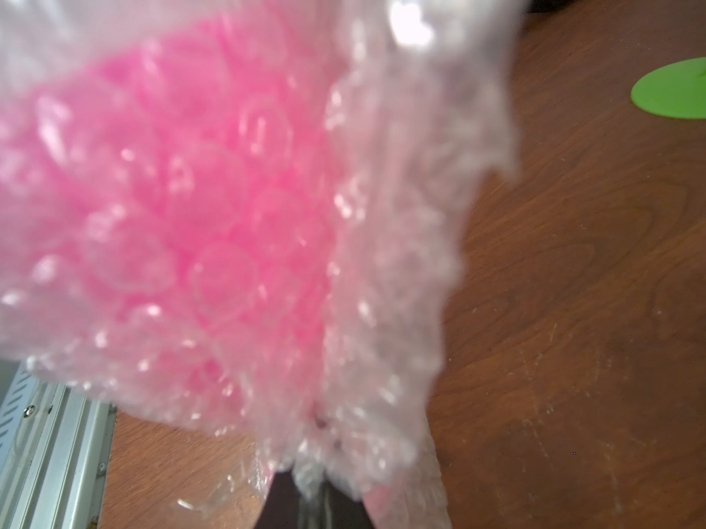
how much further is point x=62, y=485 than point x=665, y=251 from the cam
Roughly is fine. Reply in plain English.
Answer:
Relative to point x=665, y=251, point x=62, y=485 is further back by 3 cm.
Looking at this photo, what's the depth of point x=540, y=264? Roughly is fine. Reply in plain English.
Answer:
Point x=540, y=264 is at a depth of 18 cm.
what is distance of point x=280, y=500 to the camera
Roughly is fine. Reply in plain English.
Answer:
The distance from the camera to point x=280, y=500 is 7 cm.
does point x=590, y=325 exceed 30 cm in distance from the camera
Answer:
nope
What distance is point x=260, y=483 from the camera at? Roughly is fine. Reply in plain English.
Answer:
The z-distance from the camera to point x=260, y=483 is 15 cm.
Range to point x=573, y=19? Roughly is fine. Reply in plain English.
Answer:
From the lens, point x=573, y=19 is about 32 cm away.
